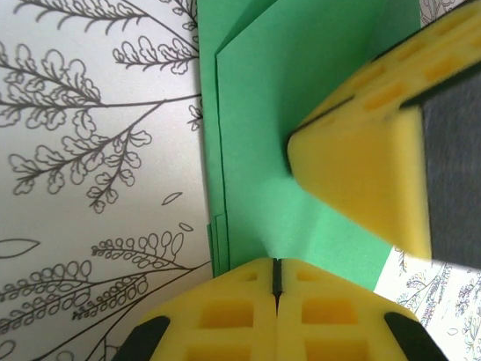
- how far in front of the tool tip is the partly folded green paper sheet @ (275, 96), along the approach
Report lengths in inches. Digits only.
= 0.7
